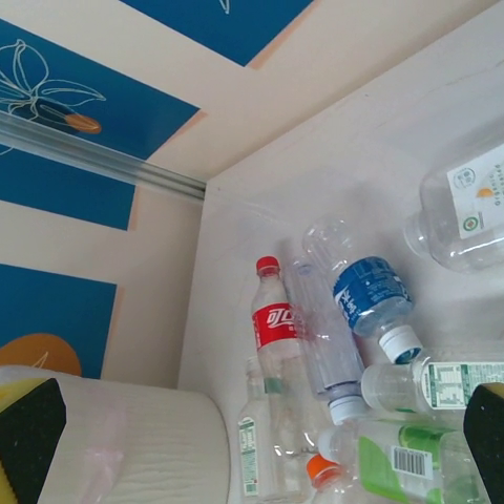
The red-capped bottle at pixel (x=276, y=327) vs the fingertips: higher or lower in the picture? In the picture, the red-capped bottle at pixel (x=276, y=327) appears higher than the fingertips.
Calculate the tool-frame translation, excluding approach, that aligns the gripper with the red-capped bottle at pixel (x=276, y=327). It's 1.6 centimetres right and 21.2 centimetres down in the gripper's frame.
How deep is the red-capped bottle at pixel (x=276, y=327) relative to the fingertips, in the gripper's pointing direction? 30.9 centimetres or so.
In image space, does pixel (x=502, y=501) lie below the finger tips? Yes.
